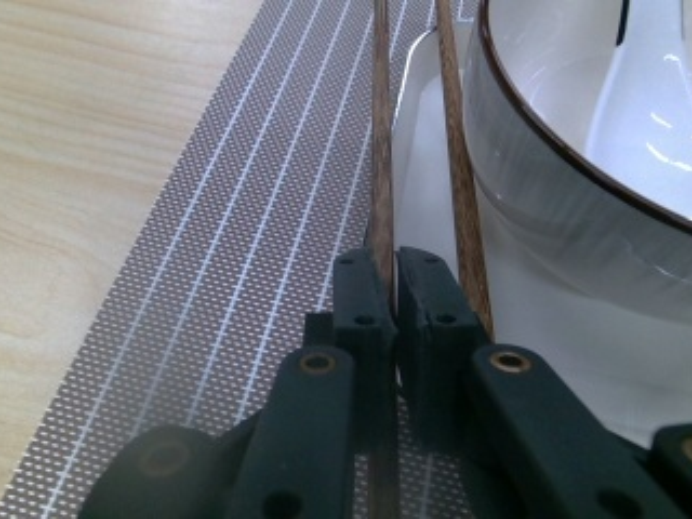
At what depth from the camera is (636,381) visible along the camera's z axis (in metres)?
0.129

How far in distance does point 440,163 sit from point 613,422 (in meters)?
0.095

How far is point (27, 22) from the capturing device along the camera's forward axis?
202mm

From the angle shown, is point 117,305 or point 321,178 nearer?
point 117,305

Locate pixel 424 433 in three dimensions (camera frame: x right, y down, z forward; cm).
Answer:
(1.3, 2.9, 7.8)

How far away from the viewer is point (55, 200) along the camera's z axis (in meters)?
0.158

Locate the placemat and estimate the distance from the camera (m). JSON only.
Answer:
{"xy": [243, 271], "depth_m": 0.145}

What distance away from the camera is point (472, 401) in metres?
0.072

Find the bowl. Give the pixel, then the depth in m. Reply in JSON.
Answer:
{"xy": [589, 215], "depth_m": 0.087}

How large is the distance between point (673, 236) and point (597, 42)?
7.8cm

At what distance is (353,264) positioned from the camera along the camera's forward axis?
3.85 inches

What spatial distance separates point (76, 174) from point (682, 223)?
0.572ft

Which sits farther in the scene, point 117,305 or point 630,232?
point 117,305

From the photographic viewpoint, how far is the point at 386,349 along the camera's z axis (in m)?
0.077

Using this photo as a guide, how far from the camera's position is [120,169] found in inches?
6.49

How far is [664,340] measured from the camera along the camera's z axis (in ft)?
0.443

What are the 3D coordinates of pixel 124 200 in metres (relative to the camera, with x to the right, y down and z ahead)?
(-0.075, -0.020, 0.158)

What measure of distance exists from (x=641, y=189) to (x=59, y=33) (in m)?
0.230

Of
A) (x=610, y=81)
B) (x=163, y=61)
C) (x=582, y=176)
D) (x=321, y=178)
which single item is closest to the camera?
(x=582, y=176)
